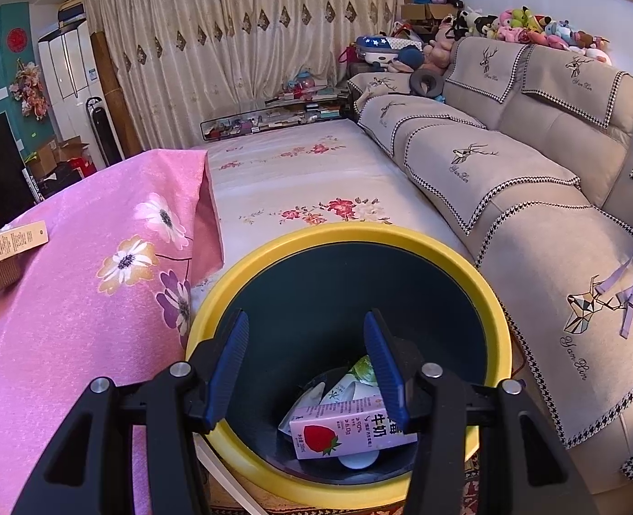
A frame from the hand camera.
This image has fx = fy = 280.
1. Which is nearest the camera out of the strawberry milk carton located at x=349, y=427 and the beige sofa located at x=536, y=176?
The strawberry milk carton is closer.
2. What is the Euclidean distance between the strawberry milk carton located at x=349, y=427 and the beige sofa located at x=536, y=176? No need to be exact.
91 centimetres
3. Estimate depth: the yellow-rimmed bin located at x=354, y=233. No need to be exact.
The camera is 26 centimetres from the yellow-rimmed bin located at x=354, y=233.
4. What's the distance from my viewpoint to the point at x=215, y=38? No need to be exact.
Roughly 187 centimetres.
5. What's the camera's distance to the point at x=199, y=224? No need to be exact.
Close to 47 centimetres.
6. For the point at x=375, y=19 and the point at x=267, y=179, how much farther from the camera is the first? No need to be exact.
44 centimetres.
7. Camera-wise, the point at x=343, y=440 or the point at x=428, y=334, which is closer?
It looks like the point at x=343, y=440 is nearer.
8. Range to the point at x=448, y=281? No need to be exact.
It's 22 centimetres away.
